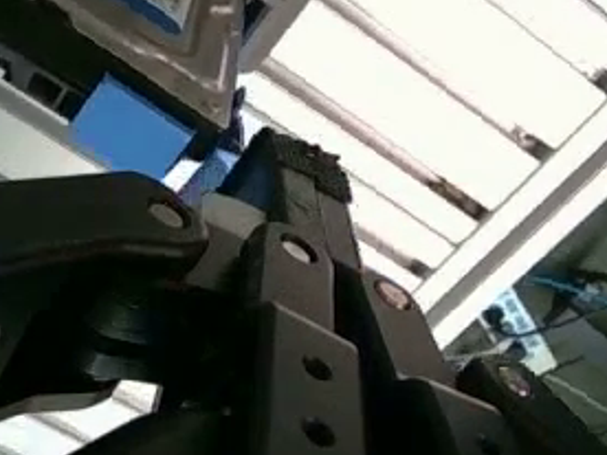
Measured point to point, the surface at column 27, row 280 and the surface at column 31, row 447 are 434 millimeters apart.
Of the surface at column 223, row 236 and the surface at column 47, row 53, the more remote from the camera is the surface at column 47, row 53.
Measured from the camera, the closer of the surface at column 599, row 365 and the surface at column 27, row 280 is the surface at column 27, row 280.
The scene depth at the surface at column 5, row 284 is 90 millimeters.
Looking at the surface at column 287, row 343 and the surface at column 31, row 447, the camera sits closer to the surface at column 287, row 343.
